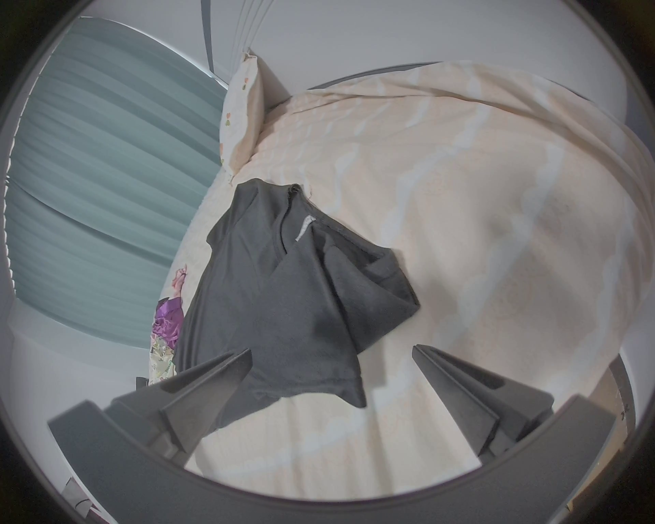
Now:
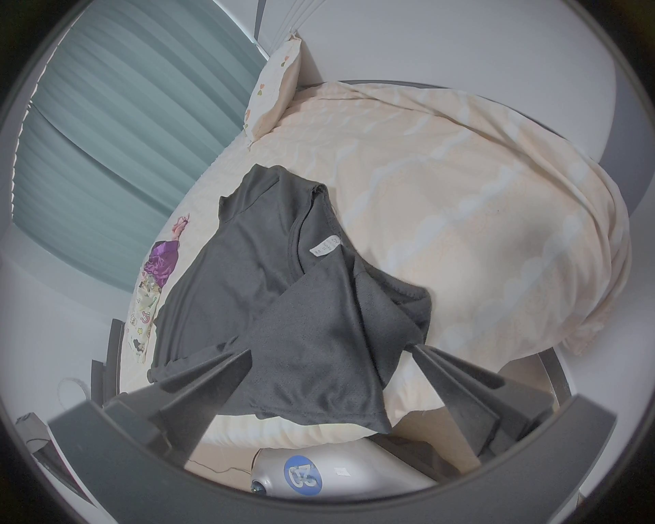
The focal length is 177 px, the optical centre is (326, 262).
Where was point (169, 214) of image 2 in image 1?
[168, 265]
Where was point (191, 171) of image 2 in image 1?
[181, 218]
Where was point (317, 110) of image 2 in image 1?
[293, 125]
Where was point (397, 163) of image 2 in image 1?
[425, 163]
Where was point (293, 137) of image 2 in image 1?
[274, 161]
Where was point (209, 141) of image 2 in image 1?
[192, 184]
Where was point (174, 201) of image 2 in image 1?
[170, 249]
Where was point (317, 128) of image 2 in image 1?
[298, 144]
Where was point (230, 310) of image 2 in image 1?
[252, 389]
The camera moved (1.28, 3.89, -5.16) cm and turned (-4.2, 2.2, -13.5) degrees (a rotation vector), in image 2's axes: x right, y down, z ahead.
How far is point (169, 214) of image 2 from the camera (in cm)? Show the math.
Same point in image 1: (168, 265)
Lens distortion: too large to triangulate
Depth by eye ≈ 138.3 cm
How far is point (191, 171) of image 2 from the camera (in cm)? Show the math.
Same point in image 1: (181, 218)
Lens distortion: too large to triangulate
Depth by eye ≈ 122.7 cm
